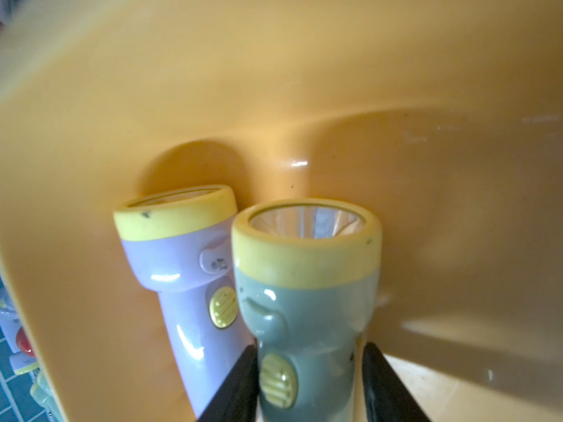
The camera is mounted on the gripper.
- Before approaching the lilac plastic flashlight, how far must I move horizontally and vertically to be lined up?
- 47mm to the left, 48mm up
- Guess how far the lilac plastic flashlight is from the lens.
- approx. 85mm
